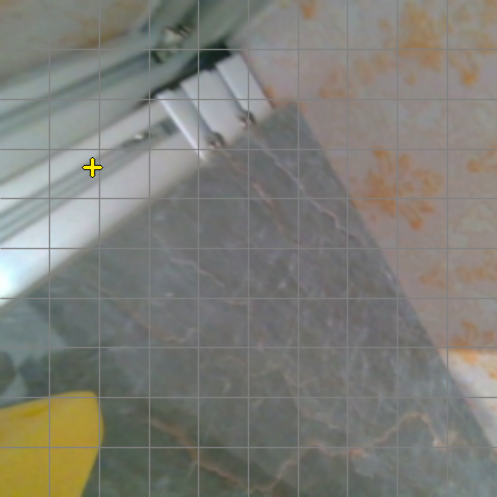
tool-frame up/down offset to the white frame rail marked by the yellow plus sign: Up 2.8 centimeters
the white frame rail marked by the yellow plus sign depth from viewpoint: 17.5 centimeters
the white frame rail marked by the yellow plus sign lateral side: Left
